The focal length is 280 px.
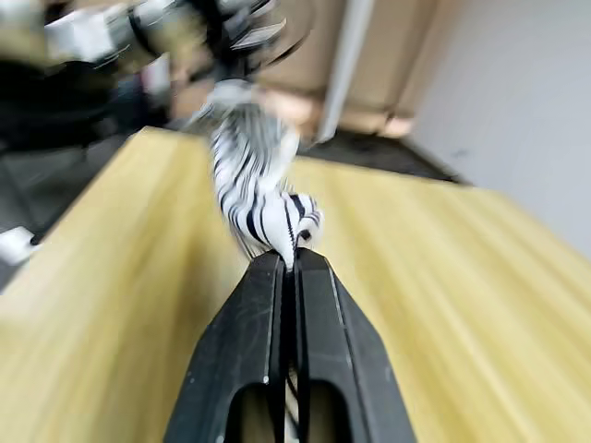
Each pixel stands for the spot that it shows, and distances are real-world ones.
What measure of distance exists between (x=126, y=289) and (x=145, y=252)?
7.1 cm

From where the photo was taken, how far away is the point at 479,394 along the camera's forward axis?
369 millimetres

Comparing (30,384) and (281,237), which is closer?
(281,237)

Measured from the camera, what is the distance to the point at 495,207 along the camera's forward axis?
35.05 inches

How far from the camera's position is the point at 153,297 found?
1.185ft

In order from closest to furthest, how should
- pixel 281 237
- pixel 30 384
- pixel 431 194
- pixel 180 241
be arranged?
pixel 281 237 < pixel 30 384 < pixel 180 241 < pixel 431 194

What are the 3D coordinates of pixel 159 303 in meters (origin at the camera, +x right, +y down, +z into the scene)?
(-0.172, 0.083, 0.357)

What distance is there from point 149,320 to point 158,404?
0.322 ft

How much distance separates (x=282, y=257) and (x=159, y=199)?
1.659 feet

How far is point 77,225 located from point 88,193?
0.091 metres

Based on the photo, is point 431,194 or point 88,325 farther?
point 431,194

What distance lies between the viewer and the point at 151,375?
0.954 feet

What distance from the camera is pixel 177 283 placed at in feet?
1.269

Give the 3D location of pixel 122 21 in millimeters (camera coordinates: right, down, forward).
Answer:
(-205, -257, 330)

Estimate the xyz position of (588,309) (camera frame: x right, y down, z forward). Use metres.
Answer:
(0.618, 0.151, 0.578)

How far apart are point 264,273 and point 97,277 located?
0.383m

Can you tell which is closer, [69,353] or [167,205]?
[69,353]

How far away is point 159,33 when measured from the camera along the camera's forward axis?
0.323m

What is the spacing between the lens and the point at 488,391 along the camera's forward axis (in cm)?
37.4

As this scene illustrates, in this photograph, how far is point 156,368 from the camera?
29.7 centimetres

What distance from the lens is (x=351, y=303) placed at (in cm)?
6.6

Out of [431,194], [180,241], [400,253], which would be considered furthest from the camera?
[431,194]

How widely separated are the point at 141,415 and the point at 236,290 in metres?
0.277
